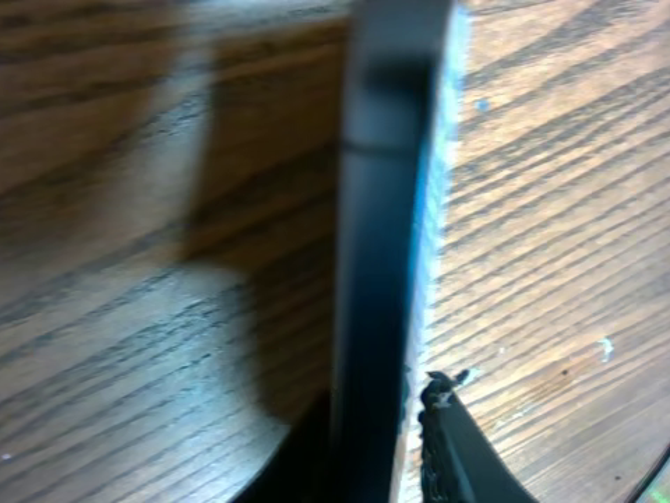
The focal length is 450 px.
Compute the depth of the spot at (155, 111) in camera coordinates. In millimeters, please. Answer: ~84 millimeters
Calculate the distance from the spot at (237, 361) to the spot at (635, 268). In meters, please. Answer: ~0.152 meters
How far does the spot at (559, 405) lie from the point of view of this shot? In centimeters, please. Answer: ~19.2 centimeters
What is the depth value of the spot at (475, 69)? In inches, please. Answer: ~4.1 inches
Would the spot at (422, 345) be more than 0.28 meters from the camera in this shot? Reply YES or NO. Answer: NO
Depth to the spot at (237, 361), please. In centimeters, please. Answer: ~11.6 centimeters
